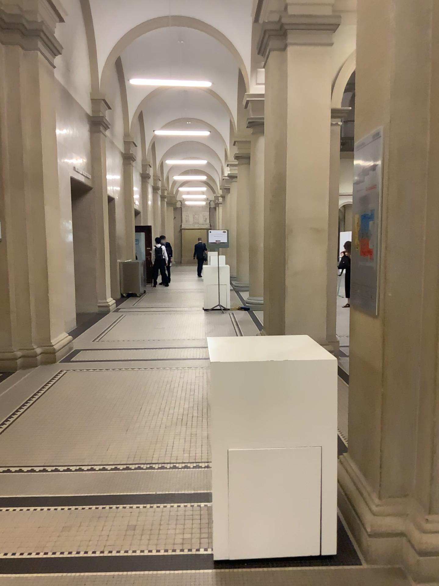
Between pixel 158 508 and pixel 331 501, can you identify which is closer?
pixel 331 501

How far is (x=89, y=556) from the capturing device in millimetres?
2393

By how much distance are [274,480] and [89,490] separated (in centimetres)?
133

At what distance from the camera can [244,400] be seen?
2.26 metres

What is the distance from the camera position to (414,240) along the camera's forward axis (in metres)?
2.22

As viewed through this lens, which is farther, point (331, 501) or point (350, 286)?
point (350, 286)

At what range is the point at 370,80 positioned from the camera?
2.39m

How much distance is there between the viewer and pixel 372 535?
7.66 feet

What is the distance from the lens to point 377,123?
2.39 meters

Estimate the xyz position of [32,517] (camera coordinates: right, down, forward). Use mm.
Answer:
(-1045, 1292, 2721)

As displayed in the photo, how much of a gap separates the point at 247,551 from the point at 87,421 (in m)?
2.19

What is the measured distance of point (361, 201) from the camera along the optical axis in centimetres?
252

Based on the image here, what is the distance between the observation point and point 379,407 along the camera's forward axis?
95.7 inches

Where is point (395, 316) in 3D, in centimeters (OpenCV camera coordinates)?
(85, 14, 232)

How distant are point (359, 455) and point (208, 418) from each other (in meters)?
0.89

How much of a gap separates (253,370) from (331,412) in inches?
16.6

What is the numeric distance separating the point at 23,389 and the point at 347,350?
352 centimetres

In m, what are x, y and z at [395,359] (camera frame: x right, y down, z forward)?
(0.85, 0.35, 2.34)

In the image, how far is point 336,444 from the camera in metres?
2.48

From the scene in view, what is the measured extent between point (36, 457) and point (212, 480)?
175 centimetres
